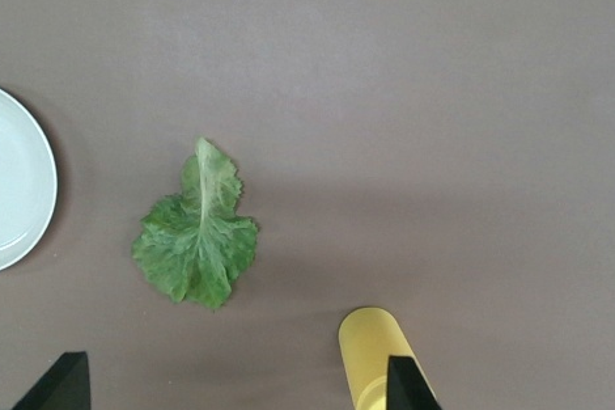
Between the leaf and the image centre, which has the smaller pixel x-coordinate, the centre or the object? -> The object.
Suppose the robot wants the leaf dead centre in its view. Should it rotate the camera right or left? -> Left.
